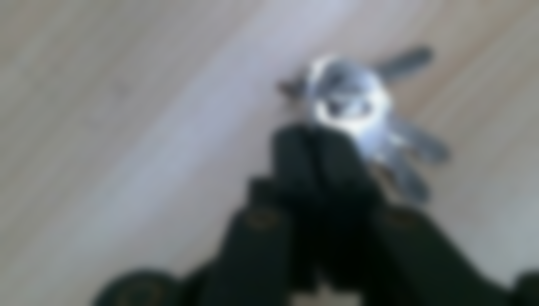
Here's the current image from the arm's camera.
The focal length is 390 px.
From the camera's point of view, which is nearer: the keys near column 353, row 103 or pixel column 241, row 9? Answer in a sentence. Of the keys near column 353, row 103 and pixel column 241, row 9, the one in front from the camera's view is the keys near column 353, row 103.
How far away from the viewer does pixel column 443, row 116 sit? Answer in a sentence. The distance from the camera to pixel column 443, row 116 is 13.2 centimetres.
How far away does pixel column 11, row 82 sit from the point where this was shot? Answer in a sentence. The distance between the lens and pixel column 11, row 82 is 13.6 centimetres.
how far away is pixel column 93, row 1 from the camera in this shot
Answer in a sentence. Pixel column 93, row 1 lies at roughly 13.6 centimetres from the camera.
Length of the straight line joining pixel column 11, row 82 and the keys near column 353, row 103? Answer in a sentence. The 3D distance between pixel column 11, row 82 and the keys near column 353, row 103 comes to 12.0 centimetres.
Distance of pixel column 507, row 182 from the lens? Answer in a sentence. Seen from the camera, pixel column 507, row 182 lies at a depth of 13.1 centimetres.
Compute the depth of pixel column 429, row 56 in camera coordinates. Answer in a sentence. The range from the camera to pixel column 429, row 56 is 13.1 centimetres.
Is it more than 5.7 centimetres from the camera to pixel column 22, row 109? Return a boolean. true
